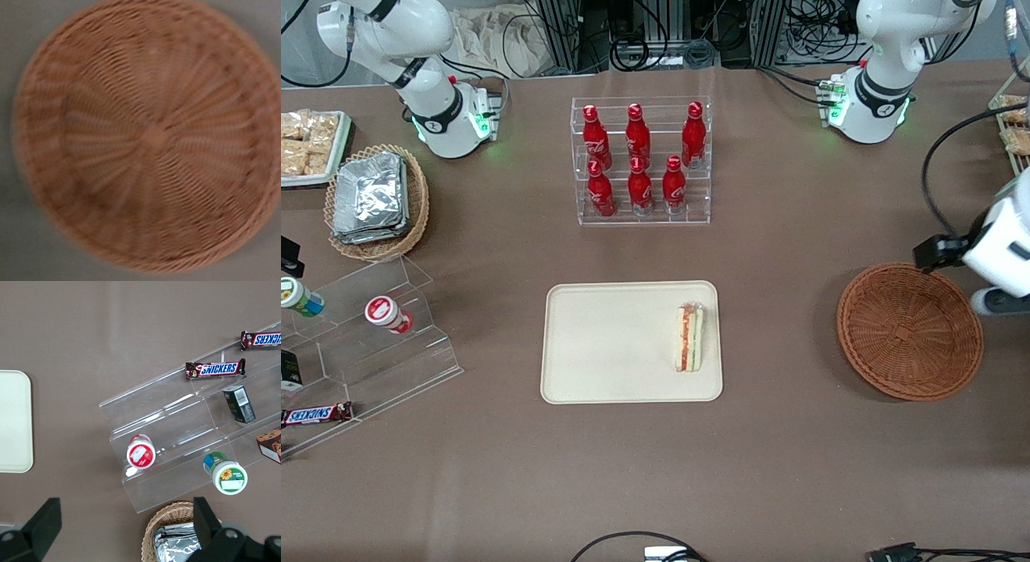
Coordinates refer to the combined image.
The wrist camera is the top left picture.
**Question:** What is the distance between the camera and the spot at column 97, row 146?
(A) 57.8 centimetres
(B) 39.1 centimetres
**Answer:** (A)

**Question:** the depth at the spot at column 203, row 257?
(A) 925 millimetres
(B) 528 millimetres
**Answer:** (B)

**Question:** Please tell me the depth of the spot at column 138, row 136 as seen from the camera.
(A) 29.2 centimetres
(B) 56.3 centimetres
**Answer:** (B)

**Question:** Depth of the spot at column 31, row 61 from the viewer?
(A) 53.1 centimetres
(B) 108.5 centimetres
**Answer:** (A)

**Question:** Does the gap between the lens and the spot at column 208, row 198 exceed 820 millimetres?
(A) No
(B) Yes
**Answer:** (A)

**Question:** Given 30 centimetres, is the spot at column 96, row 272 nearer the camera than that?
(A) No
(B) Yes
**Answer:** (A)

